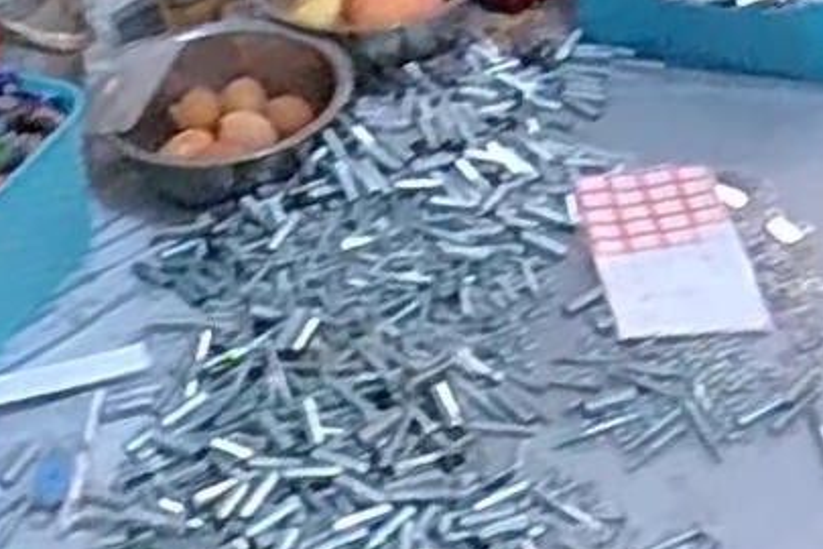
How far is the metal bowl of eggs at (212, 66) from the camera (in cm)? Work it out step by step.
Edges: (104, 147), (353, 65)
Real size ≈ 23.9 cm
Size in pixels = sqrt((353 - 104)^2 + (147 - 65)^2) = 262 px
Focal length ≈ 1320 px
Distance from the camera = focal length * real size / size in pixels = 1320 * 23.9 / 262 = 120.4 cm
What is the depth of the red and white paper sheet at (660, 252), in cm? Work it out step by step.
Edges: (637, 168), (698, 337)
Real size ≈ 14.8 cm
Size in pixels = sqrt((698 - 637)^2 + (337 - 168)^2) = 180 px
Distance from the camera = focal length * real size / size in pixels = 1320 * 14.8 / 180 = 108.5 cm
